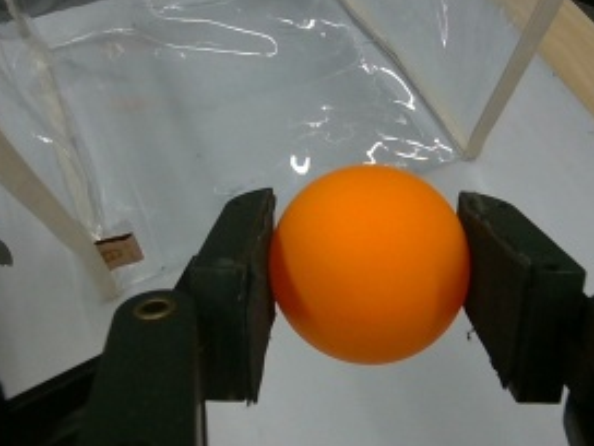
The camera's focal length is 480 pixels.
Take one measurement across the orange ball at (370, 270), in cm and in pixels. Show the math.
Actual span ≈ 3.8 cm
Edge pixels: (370, 165), (370, 364)
Span in the image = 364 - 165 = 199 px
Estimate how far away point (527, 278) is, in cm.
7.1
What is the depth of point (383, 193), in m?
0.089
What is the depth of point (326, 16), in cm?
37.8
